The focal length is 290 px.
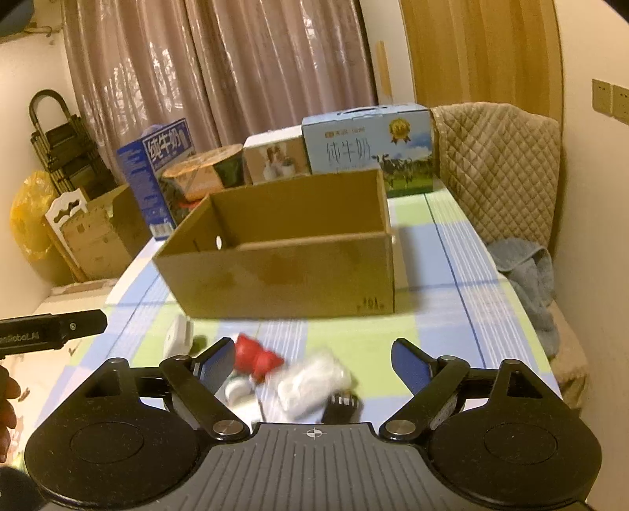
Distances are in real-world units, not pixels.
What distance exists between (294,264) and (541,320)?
65.7 cm

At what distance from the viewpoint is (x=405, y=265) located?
46.0 centimetres

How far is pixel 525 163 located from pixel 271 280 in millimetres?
737

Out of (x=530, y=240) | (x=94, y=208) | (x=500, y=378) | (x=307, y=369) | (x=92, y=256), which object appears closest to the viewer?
(x=500, y=378)

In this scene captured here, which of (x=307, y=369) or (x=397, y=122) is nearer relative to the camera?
(x=307, y=369)

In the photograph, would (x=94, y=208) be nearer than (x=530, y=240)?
No

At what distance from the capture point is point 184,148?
2.322 feet

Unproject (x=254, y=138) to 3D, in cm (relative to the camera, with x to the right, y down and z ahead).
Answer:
(-13.3, -30.1, 60.5)

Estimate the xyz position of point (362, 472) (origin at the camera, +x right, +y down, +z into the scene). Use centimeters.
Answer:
(0.9, 3.7, 4.4)

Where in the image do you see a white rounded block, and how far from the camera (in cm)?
(315, 383), 30.3 cm

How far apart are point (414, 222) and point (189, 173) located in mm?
481

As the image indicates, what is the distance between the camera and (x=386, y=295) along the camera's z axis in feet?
1.195

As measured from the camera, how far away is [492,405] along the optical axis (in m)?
0.058

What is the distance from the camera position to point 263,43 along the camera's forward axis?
1161 mm

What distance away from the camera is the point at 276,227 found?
56.7cm

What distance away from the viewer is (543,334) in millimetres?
572

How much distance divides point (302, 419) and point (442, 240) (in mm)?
381

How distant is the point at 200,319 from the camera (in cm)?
45.6
